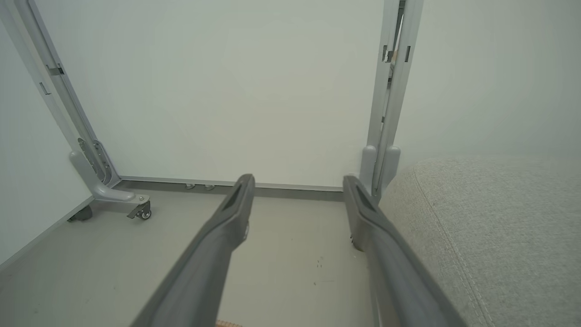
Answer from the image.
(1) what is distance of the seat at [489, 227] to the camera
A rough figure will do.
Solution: 0.24 m
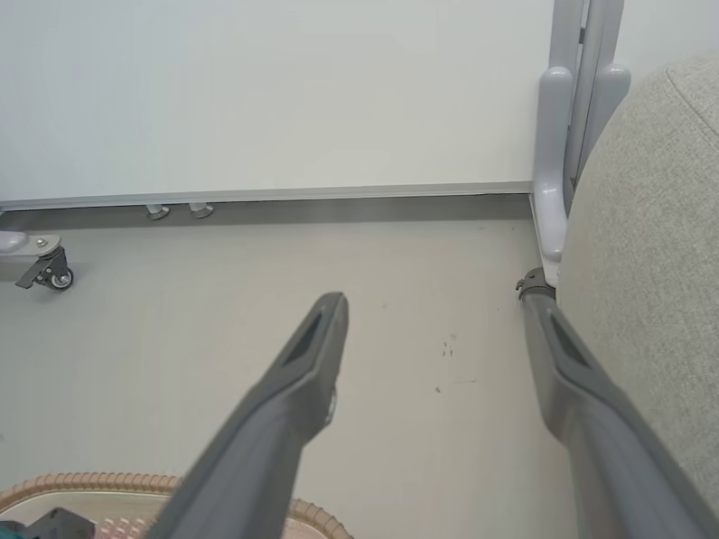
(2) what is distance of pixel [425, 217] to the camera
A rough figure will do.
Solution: 0.72 m
